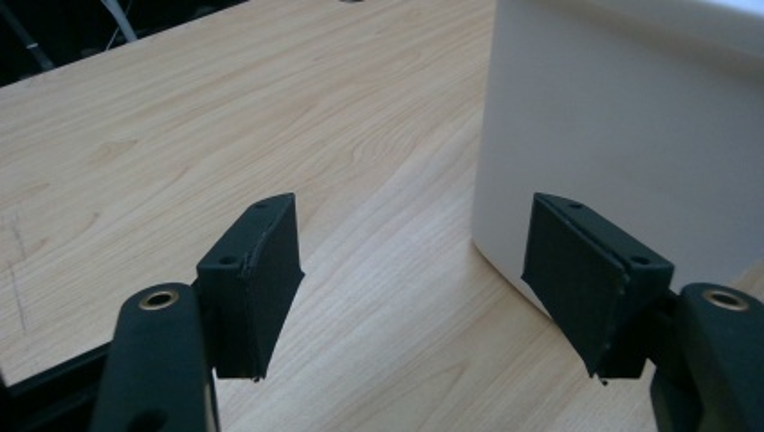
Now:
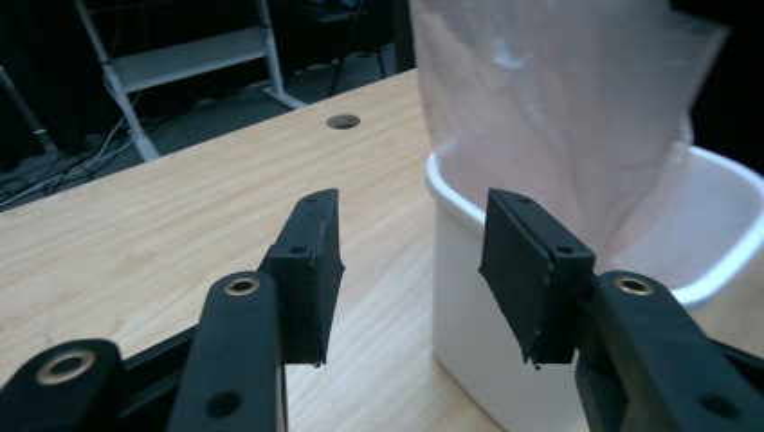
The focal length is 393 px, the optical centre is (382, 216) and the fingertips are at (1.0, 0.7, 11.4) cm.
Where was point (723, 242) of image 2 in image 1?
out of view
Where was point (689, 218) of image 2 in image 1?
out of view
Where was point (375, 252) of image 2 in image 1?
[397, 133]
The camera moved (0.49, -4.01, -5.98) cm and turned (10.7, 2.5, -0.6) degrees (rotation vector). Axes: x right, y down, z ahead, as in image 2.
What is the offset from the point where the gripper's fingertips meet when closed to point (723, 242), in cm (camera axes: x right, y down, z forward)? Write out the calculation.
Match in image 1: out of view, so can't triangulate
Depth ≈ 17.5 cm
Right of the camera ≈ 15.4 cm
Down from the camera ≈ 1.2 cm
From the fingertips = (right, down, depth) - fingertips = (15.4, 1.2, 17.5) - (1.0, 0.7, 11.4) = (14.4, 0.5, 6.1) cm
Is that point where the fingertips would close? no
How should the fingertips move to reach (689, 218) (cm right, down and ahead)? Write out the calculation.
Match in image 1: out of view, so can't triangulate
Depth ≈ 19.6 cm
Right of the camera ≈ 15.5 cm
Down from the camera ≈ 0.1 cm
From the fingertips = (right, down, depth) - fingertips = (15.5, 0.1, 19.6) - (1.0, 0.7, 11.4) = (14.5, -0.6, 8.2) cm
Is that point where the fingertips would close? no
